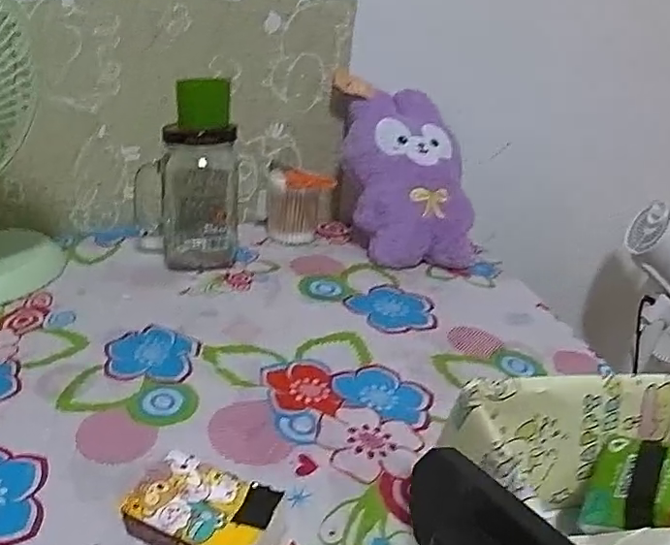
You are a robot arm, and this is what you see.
Question: Between the point at (654,489) and pixel (128,5), how much farther out is the latter? Give it in cm.
Answer: 34.9 cm

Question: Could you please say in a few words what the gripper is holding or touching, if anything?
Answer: Nothing that can be seen

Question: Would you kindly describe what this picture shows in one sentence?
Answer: A table with a colourful floral cover holds a purple plush toy, a glass mug jar with a green top, a container of cotton swabs, a small yellow patterned packet and a patterned box, with part of a green fan at the left.

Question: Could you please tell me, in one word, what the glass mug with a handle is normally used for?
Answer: Drinking

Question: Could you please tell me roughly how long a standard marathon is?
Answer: About 42 kilometres

